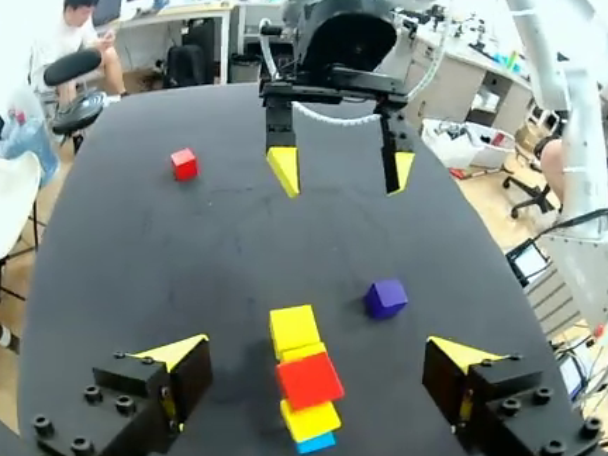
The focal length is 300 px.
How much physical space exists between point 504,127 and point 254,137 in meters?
2.440

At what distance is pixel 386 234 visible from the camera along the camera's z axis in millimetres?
389

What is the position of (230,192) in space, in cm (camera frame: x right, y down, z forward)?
(-10.3, -5.0, 40.3)

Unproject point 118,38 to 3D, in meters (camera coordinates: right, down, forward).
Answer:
(-1.730, -1.750, 1.923)

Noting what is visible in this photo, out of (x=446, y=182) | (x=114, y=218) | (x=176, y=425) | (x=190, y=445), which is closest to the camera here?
(x=176, y=425)

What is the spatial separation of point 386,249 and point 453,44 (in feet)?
7.657

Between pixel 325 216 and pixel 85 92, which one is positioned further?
pixel 85 92

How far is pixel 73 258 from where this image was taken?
0.984 feet

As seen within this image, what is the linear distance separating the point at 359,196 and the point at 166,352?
0.377 m

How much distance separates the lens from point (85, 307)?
10.40 inches

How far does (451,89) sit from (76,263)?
2.112 metres

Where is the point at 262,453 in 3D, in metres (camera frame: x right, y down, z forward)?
(-0.039, 0.200, 0.206)

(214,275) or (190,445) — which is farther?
(214,275)

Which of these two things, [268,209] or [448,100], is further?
[448,100]

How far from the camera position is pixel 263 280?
323 millimetres

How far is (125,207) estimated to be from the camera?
0.363m

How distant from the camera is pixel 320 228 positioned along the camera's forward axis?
0.381 metres

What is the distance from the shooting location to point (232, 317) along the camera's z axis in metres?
0.291

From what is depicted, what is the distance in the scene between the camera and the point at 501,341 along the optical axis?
29.6 cm

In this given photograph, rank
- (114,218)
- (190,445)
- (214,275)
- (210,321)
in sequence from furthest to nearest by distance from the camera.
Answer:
1. (114,218)
2. (214,275)
3. (210,321)
4. (190,445)

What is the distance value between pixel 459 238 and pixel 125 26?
2500mm

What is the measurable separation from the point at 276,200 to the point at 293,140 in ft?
0.605

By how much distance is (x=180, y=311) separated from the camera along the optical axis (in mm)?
286
